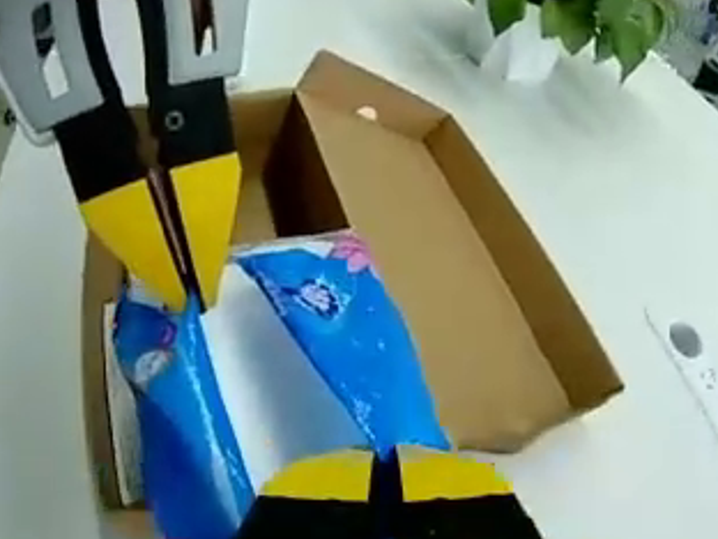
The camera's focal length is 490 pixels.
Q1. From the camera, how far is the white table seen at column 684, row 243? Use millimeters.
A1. 465mm

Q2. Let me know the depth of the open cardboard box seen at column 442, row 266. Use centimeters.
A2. 32.2cm

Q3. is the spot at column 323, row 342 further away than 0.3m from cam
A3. Nope

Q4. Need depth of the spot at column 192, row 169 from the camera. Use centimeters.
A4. 12.7cm

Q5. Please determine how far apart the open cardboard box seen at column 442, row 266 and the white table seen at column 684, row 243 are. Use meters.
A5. 0.347m

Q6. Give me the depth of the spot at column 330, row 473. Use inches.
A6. 3.7in

